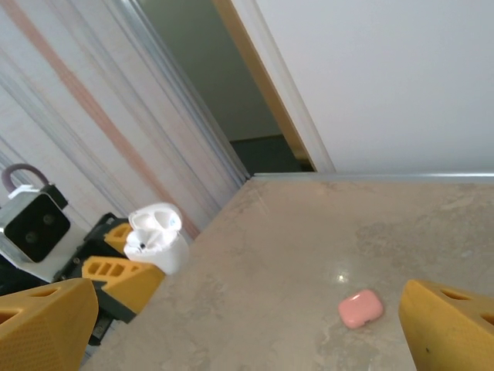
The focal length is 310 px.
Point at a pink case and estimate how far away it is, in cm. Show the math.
Pixel: (360, 308)
Edges: (342, 318), (378, 300)
Size in pixels = sqrt((378 - 342)^2 + (318 - 300)^2) = 40 px
Actual size ≈ 5.7 cm
Distance = focal length * actual size / size in pixels = 310 * 5.7 / 40 = 44.2 cm
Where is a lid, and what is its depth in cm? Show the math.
Pixel: (157, 216)
Edges: (154, 229), (155, 204)
Size in pixels = sqrt((155 - 154)^2 + (229 - 204)^2) = 25 px
Actual size ≈ 1.9 cm
Distance = focal length * actual size / size in pixels = 310 * 1.9 / 25 = 23.6 cm
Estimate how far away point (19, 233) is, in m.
0.211
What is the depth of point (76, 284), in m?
0.087
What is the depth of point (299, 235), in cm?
65.3
